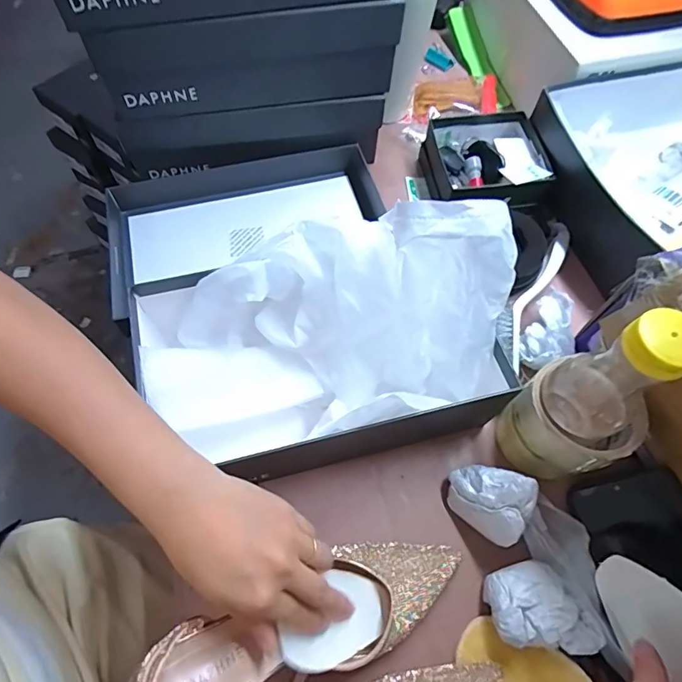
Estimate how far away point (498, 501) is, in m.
0.358
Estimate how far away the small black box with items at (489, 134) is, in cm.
56.7
